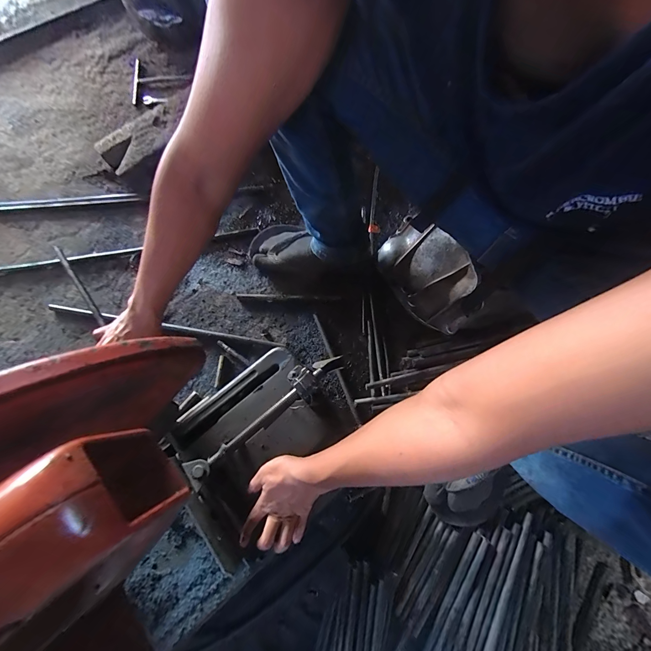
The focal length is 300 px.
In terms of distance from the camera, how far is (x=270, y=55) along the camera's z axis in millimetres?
240

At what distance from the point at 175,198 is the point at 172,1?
793 mm

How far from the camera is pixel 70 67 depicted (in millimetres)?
825

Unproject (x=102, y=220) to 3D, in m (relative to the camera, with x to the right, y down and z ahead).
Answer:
(-0.506, -0.239, 0.686)

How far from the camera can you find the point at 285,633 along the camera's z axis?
0.493m

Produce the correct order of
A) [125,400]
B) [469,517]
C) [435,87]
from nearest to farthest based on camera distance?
[125,400] < [435,87] < [469,517]

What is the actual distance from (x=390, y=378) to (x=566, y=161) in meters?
0.439

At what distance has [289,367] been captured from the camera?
0.537 m

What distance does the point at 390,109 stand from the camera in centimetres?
33.9

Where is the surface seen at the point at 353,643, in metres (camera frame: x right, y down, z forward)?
(0.041, 0.466, 0.441)

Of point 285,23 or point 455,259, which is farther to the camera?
point 455,259

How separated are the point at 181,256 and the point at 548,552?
0.724 metres

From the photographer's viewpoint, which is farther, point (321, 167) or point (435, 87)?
point (321, 167)

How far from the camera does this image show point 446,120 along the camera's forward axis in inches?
12.25

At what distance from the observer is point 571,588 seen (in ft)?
1.595

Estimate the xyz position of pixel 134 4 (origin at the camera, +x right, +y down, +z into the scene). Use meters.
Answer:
(-0.477, -0.801, 0.752)

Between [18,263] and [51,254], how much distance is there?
0.236 feet

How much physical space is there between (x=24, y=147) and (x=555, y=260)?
1144 millimetres

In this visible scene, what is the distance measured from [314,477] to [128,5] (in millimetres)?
1182

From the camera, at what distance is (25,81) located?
31.29 inches

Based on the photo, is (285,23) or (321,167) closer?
(285,23)

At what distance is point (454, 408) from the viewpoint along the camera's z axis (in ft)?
0.792

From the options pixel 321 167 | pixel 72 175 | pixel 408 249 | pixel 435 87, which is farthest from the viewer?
pixel 72 175
